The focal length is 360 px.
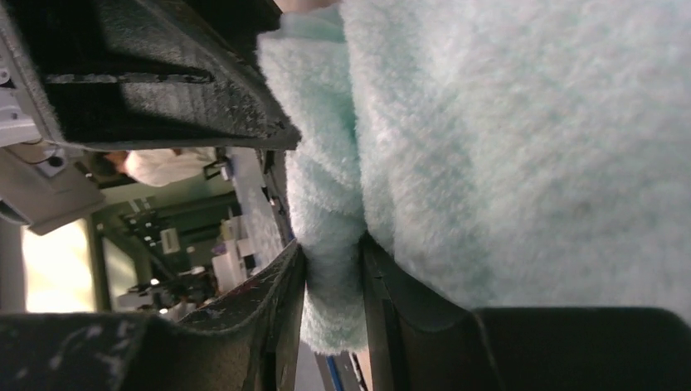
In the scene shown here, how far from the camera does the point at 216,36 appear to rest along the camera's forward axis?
4.50 inches

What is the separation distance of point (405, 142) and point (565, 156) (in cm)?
4.3

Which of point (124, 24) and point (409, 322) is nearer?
point (409, 322)

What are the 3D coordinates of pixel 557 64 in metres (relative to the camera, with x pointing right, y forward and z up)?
(0.039, 0.065, 0.024)

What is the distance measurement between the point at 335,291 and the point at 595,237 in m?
0.09

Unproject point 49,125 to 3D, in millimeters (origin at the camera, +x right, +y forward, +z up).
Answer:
(-96, 115, 23)

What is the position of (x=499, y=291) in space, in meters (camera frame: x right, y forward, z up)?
(0.039, 0.090, -0.024)

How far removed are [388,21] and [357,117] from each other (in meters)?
0.03

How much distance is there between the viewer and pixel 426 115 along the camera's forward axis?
0.10m

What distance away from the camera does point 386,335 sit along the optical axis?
0.238 feet

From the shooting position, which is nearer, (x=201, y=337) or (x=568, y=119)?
(x=201, y=337)

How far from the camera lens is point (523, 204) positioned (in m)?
0.08

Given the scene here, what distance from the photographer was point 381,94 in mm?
103

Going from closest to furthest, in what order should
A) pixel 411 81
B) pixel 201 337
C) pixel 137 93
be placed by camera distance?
1. pixel 201 337
2. pixel 411 81
3. pixel 137 93

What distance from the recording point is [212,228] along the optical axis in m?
4.88

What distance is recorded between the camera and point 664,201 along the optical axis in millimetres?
54

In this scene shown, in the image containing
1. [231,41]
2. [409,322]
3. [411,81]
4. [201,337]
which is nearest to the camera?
[201,337]

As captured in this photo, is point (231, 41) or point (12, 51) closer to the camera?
point (12, 51)

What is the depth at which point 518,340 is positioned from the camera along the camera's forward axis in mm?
32

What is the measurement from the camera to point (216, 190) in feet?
16.05

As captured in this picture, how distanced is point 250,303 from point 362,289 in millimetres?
60

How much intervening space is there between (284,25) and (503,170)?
0.08 metres

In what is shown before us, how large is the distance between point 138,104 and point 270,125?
0.05 metres
